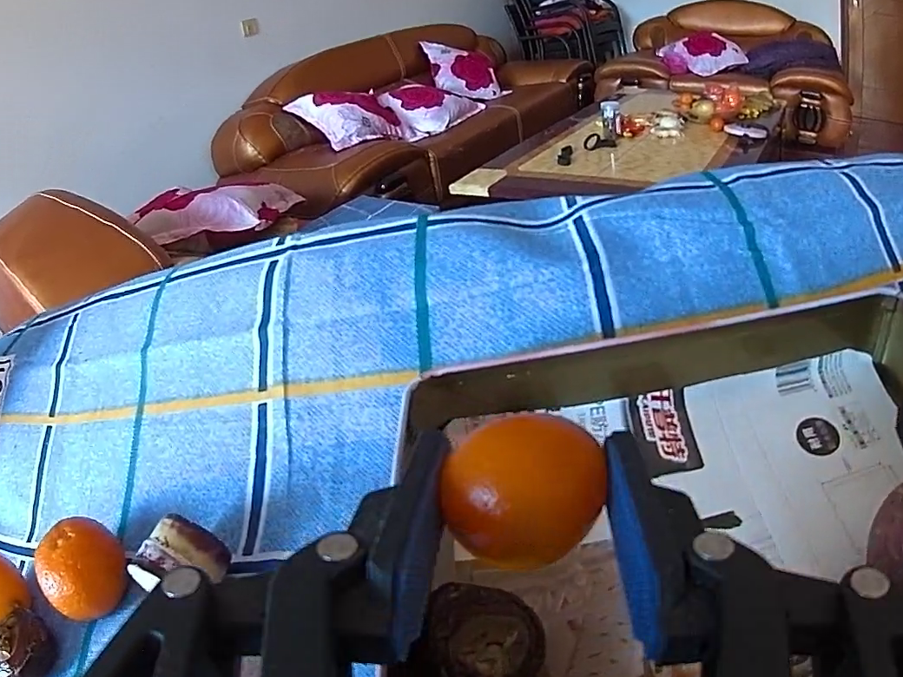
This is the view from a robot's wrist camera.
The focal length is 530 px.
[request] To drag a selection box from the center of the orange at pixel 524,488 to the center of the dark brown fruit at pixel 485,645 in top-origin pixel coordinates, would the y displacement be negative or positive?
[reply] positive
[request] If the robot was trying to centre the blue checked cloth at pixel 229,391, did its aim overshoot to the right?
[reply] yes
